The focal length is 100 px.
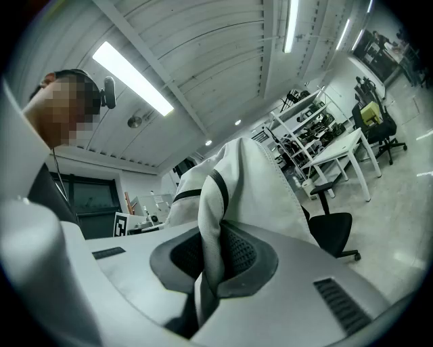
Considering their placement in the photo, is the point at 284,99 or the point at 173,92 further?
the point at 284,99

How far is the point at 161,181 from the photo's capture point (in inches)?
118.25

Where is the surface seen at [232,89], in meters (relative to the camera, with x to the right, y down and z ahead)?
(0.355, -1.812, 1.970)

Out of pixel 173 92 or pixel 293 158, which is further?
pixel 293 158

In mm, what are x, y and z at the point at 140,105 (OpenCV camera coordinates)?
(-1230, -997, 1244)

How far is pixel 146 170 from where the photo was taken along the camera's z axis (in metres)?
2.490

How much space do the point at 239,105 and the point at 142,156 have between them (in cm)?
292.0

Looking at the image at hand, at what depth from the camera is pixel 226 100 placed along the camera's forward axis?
218.8cm

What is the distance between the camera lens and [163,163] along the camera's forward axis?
9.535 ft

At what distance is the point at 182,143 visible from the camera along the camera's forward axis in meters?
2.732

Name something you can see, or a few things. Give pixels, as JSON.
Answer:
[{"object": "chair", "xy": [331, 227]}, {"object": "bag", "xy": [207, 250]}]

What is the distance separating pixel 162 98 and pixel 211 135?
5.843 ft

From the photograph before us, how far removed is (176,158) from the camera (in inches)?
112.99

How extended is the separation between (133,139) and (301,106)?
4040mm

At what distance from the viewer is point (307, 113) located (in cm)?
183.7

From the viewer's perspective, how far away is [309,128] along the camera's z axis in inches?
74.40

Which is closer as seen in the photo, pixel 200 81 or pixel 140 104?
pixel 140 104

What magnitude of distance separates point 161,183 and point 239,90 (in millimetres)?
3390
